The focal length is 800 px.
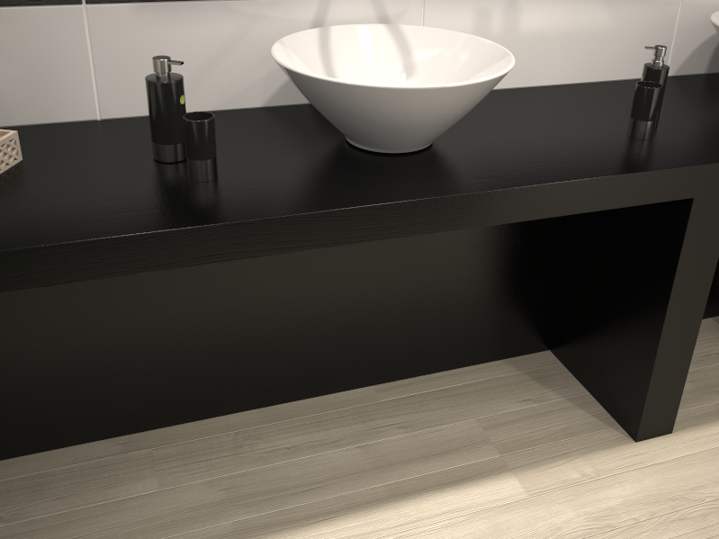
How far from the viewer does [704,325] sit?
2790 millimetres

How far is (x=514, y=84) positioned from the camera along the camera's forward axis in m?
2.33

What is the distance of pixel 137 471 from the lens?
212cm

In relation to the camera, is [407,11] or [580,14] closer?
[407,11]

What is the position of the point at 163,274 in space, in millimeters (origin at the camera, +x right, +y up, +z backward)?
(-498, -13, -2045)

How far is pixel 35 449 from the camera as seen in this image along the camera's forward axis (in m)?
2.17

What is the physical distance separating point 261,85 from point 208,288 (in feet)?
1.80

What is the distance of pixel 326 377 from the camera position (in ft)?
7.80

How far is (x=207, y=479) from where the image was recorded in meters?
2.10

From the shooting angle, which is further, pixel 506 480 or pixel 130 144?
pixel 506 480

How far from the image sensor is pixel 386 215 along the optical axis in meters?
1.61

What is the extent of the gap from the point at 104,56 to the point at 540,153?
1.07 meters

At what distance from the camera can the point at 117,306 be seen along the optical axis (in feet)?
6.71

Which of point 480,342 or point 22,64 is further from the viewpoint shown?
point 480,342

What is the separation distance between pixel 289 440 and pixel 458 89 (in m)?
1.12

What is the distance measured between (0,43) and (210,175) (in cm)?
63

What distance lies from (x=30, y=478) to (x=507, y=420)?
4.26ft

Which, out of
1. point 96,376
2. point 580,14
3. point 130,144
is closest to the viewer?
point 130,144

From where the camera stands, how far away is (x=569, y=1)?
225cm

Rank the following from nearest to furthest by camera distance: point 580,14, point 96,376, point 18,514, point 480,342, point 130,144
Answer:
point 130,144 → point 18,514 → point 96,376 → point 580,14 → point 480,342

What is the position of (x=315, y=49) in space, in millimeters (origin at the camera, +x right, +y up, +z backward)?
(-109, 547, -1965)

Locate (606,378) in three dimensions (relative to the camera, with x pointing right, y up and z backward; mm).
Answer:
(730, -321, -2343)

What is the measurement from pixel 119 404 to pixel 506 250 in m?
1.18
